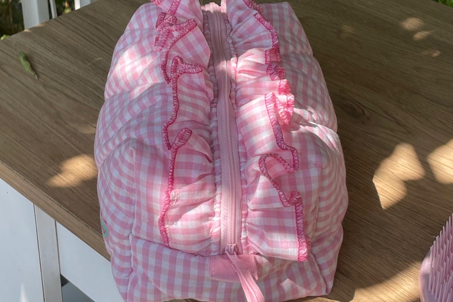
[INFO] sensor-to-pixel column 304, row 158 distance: 68 cm.
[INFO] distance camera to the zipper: 70 cm.
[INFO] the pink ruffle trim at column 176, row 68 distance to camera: 72 cm.
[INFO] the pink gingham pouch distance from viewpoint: 69 cm.
